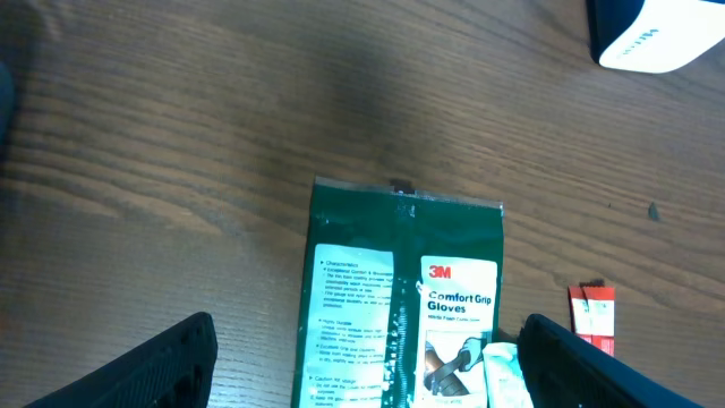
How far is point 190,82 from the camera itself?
0.799 feet

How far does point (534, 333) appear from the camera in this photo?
89 millimetres

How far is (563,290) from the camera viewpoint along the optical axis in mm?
276

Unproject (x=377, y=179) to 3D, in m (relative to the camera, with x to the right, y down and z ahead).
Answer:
(0.009, -0.018, 0.259)

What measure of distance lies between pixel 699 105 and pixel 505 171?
22.3 centimetres

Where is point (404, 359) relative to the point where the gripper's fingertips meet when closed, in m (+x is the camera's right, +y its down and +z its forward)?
(0.026, 0.062, 0.132)

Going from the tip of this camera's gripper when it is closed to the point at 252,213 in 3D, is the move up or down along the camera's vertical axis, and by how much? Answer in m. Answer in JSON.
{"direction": "up", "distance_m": 0.028}

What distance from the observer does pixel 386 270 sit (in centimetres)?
23.4

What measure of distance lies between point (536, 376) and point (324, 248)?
16.2cm

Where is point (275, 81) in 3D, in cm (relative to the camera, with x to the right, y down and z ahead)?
(-6.2, -8.6, 25.7)

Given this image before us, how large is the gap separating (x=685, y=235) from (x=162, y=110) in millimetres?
421

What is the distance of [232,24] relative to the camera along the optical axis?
0.845 feet

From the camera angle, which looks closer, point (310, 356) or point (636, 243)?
point (310, 356)

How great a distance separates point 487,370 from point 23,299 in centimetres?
27.8

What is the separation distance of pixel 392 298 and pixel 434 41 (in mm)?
201

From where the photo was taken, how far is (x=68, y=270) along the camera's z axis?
21.0 cm

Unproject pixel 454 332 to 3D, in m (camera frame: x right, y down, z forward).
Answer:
(0.058, 0.082, 0.236)

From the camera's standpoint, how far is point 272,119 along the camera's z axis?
0.824 ft

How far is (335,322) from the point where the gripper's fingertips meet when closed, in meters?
0.136

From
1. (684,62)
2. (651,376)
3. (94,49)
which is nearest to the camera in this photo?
(94,49)

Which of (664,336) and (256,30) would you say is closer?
(256,30)

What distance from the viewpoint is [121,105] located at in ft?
0.759

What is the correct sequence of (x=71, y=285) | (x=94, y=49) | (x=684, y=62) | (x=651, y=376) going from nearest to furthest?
(x=71, y=285) < (x=94, y=49) < (x=651, y=376) < (x=684, y=62)

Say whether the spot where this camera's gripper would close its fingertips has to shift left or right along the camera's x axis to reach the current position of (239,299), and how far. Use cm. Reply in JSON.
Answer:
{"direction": "left", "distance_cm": 7.6}

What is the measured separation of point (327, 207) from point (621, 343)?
24.7cm

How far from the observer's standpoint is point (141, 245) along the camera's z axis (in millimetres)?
220

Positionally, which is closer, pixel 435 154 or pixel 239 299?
pixel 239 299
